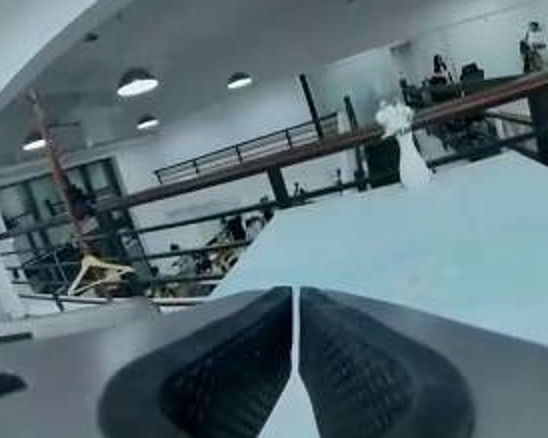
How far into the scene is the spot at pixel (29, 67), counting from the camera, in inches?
Roughly 69.2 in

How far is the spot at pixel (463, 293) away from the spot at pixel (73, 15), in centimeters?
Roughly 228.1 cm

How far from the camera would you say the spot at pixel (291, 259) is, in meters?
Roughly 0.867 m

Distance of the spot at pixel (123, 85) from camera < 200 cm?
No

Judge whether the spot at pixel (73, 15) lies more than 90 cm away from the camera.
Yes

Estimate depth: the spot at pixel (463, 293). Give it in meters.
Roughly 0.482 m

